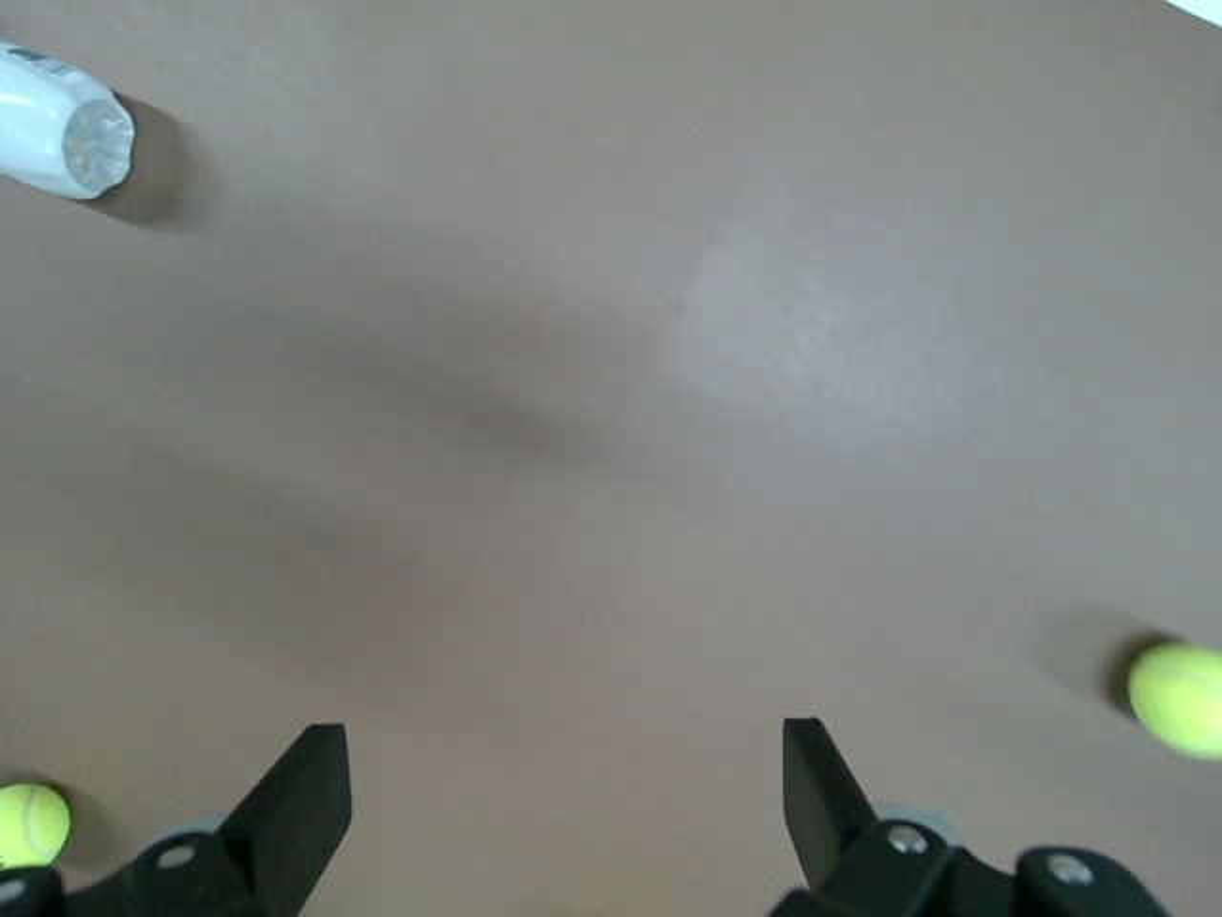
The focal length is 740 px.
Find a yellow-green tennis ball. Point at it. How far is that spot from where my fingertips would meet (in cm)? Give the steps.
Where the fingertips would meet: at (567, 730), depth ≈ 16.4 cm
Yellow-green tennis ball: at (1173, 677), depth ≈ 46.2 cm
Ahead = object depth − fingertip depth = 46.2 − 16.4 = 29.8 cm
Right of the fingertips ≈ 36.3 cm
Down from the fingertips ≈ 7.6 cm
Total distance = √(ahead² + right² + down²) = √(29.8² + 36.3² + 7.6²) = 47.6 cm
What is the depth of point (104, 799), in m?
0.566
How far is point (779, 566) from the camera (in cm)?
50.1
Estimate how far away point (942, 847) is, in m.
0.103
